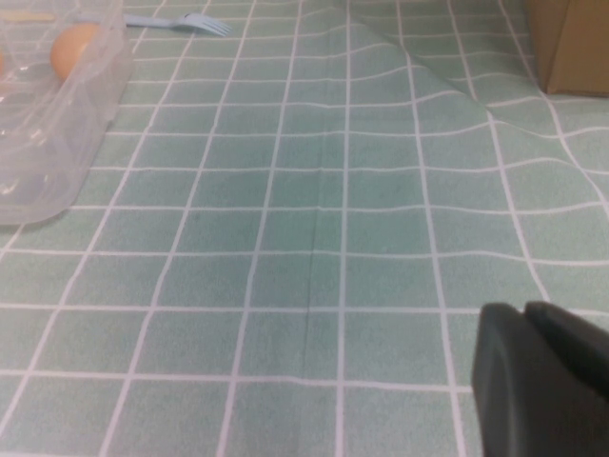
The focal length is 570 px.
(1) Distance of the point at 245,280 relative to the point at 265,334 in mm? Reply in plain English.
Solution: approx 39 mm
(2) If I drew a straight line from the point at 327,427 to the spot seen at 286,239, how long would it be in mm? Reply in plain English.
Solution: I get 117 mm.
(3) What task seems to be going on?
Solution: Unclear, perhaps tabletop object handling
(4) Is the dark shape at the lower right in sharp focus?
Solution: No, it's blurry
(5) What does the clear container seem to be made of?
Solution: Transparent plastic
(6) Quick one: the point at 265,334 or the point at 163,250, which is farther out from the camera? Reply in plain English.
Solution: The more distant is the point at 163,250.
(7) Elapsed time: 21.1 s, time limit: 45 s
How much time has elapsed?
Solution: The elapsed time is 21.1 s.
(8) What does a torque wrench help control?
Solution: How tightly a fastener is turned
